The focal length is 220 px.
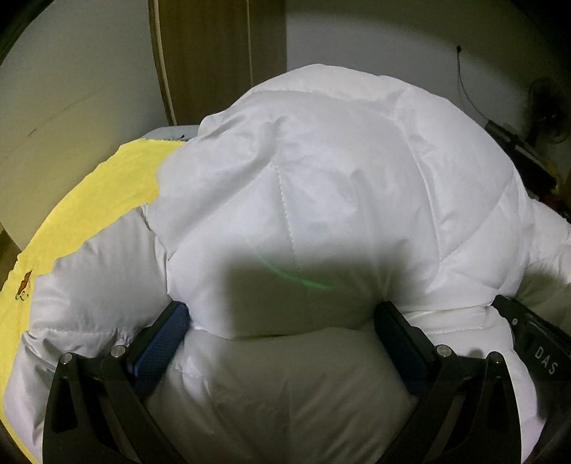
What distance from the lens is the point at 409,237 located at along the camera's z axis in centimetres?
9.8

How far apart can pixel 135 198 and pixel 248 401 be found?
27.5cm

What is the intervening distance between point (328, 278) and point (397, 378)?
5.7 cm

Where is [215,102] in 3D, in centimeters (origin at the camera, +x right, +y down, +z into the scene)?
(-25.9, -48.6, 69.6)

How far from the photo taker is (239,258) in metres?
0.100

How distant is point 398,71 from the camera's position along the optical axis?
38.66 inches

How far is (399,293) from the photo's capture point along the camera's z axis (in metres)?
0.104

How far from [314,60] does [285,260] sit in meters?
1.565

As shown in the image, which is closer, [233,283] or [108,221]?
[233,283]

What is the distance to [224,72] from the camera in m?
0.677

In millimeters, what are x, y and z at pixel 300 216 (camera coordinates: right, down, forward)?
(7, -7, 98)

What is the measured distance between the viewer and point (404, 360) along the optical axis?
69 mm

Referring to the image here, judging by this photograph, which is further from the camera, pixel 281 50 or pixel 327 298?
pixel 281 50

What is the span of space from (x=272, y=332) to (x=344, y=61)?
155.5 centimetres

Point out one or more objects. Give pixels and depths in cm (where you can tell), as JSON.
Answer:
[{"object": "yellow cloth", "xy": [92, 200]}, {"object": "puffy white quilted jacket", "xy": [304, 200], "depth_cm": 9.7}, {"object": "wooden door", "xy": [214, 53]}]

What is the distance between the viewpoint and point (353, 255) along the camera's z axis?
0.321 ft

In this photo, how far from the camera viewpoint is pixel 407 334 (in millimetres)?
72

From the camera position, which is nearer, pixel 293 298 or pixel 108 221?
pixel 293 298
